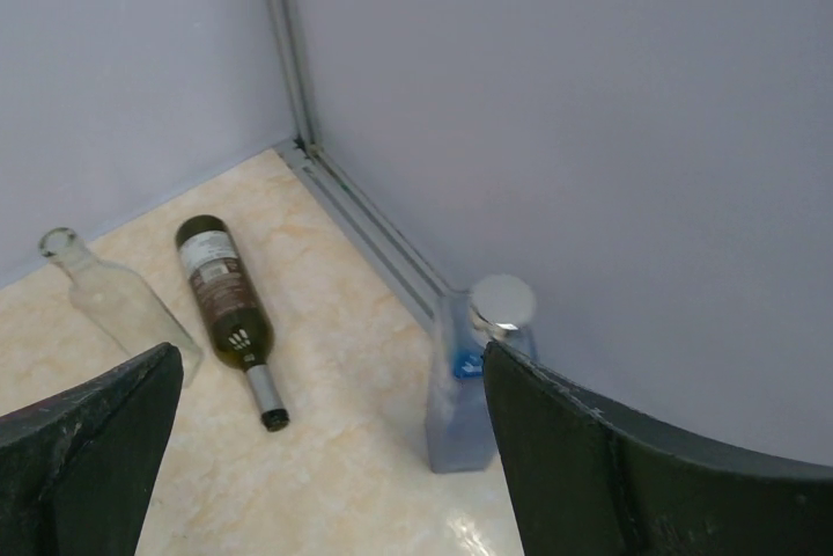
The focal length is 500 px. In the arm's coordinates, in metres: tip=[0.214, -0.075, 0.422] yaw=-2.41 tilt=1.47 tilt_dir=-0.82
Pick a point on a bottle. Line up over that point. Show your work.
Bottle: pixel (234, 315)
Where the gripper would land: (386, 538)
Gap right in the image ≈ -0.158 m
Gap up in the image ≈ 0.217 m
Image right, in the arm's axes = (cos(yaw), sin(yaw)) = (cos(-2.41), sin(-2.41)) = (-0.744, -0.668)
Image up, in the arm's axes = (-sin(yaw), cos(yaw)) = (0.668, -0.744)
Move = gap right * image right + gap up * image up = -0.158 * (-0.744, -0.668) + 0.217 * (0.668, -0.744) = (0.263, -0.056) m
Target = tip + move = (0.214, -0.075) + (0.263, -0.056) = (0.477, -0.131) m
Distance to move = sqrt(0.263^2 + (-0.056)^2) = 0.269 m
Lined up already (within 0.02 m)? 0.269 >= 0.02, so no
